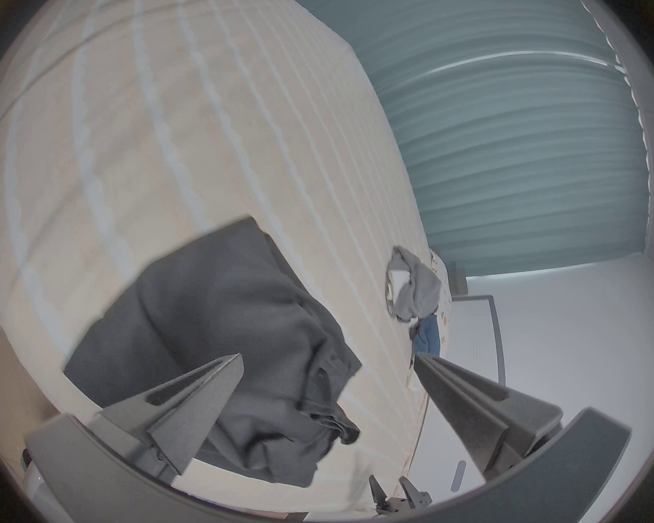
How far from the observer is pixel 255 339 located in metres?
0.17

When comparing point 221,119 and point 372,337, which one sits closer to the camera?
point 221,119

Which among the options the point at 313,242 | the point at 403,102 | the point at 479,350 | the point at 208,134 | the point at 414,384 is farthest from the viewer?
the point at 403,102

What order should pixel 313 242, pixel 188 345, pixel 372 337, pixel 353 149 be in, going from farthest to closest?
pixel 353 149 → pixel 372 337 → pixel 313 242 → pixel 188 345

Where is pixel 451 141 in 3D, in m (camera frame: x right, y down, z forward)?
(0.888, -0.862, 1.064)

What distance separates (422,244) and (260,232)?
3.615 ft

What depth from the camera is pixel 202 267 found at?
139 millimetres

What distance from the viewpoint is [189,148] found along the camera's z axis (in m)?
0.14

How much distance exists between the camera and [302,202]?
0.27 m

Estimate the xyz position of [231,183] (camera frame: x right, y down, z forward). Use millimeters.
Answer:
(-102, -83, 180)

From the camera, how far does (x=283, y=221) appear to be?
0.23 metres

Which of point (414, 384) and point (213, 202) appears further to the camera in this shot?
point (414, 384)

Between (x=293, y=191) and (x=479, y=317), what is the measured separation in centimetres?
151.2

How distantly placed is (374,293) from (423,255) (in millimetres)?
781

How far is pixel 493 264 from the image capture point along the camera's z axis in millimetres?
1350

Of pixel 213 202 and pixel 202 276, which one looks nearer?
pixel 202 276

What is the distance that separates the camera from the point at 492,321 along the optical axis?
1.02 metres

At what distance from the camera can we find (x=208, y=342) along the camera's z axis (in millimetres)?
132

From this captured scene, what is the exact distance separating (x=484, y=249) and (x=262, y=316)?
183.8cm

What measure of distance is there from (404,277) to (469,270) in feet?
4.97

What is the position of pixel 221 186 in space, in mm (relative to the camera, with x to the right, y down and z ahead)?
(-108, -78, 171)

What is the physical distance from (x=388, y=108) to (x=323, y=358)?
5.325ft

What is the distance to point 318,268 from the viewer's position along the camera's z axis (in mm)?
274
